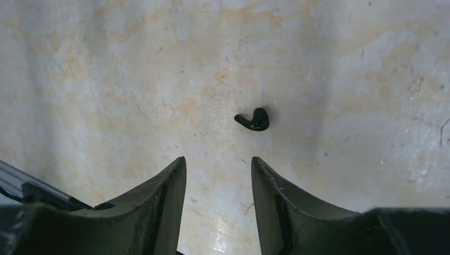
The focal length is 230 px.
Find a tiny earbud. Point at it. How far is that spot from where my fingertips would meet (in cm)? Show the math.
Where the fingertips would meet: pixel (218, 160), depth ≈ 14.9 cm
Tiny earbud: pixel (258, 124), depth ≈ 18.3 cm
Ahead = object depth - fingertip depth = 18.3 - 14.9 = 3.4 cm
Right of the fingertips ≈ 3.1 cm
Down from the fingertips ≈ -2.4 cm
Straight-line distance = sqrt(ahead^2 + right^2 + down^2) = sqrt(3.4^2 + 3.1^2 + (-2.4)^2) = 5.2 cm
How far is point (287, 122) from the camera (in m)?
0.179
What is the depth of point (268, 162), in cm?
19.3
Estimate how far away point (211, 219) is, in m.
0.238
